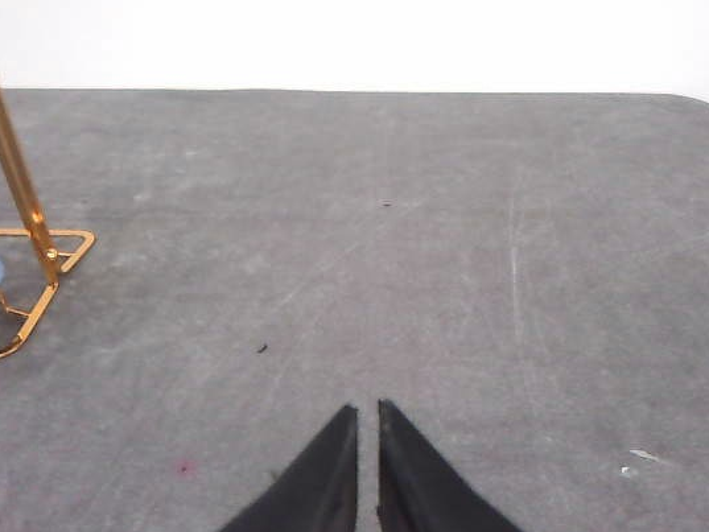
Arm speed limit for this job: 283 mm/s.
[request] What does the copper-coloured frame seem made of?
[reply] shiny metal
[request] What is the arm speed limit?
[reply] 283 mm/s
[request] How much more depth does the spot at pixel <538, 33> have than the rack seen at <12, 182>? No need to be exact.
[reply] 33cm
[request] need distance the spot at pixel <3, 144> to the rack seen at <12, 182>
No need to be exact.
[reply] 2cm
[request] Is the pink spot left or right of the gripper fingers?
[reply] left
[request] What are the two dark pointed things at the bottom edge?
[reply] fingers
